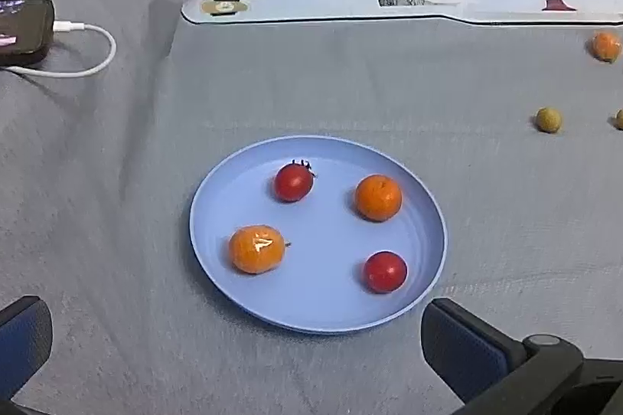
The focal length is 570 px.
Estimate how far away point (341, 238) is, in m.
0.449
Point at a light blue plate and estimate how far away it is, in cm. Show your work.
Pixel: (318, 294)
Edges: (190, 234), (446, 234)
Apparent size = 446 - 190 = 256 px
True size ≈ 20.1 cm
Depth = focal length · true size / apparent size = 570 · 20.1 / 256 = 44.8 cm
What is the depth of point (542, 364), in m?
0.085
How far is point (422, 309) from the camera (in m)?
0.402
